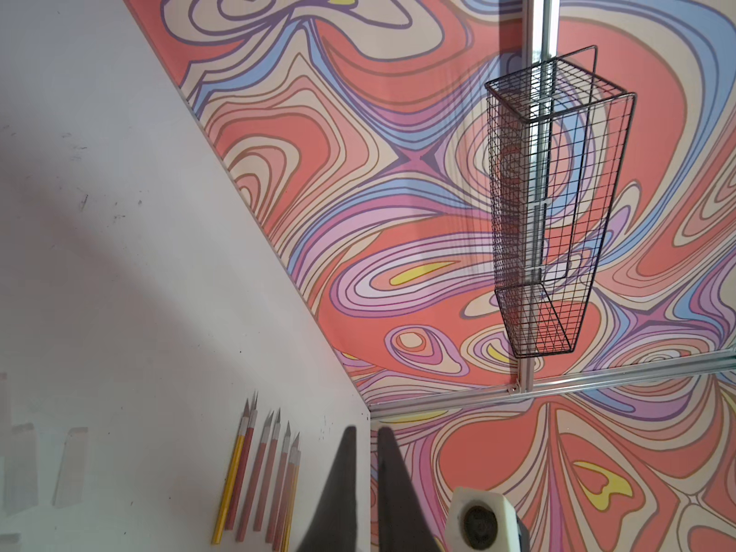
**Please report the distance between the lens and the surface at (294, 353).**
Around 54.3 centimetres.

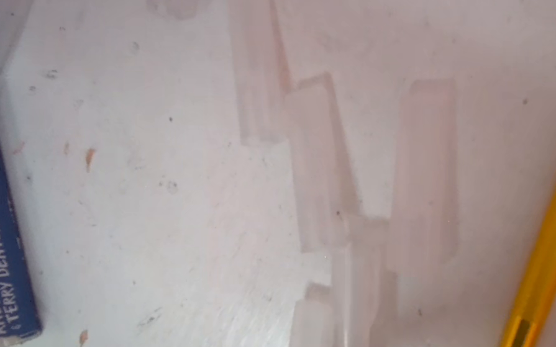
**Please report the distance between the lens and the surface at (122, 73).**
Around 16.1 centimetres.

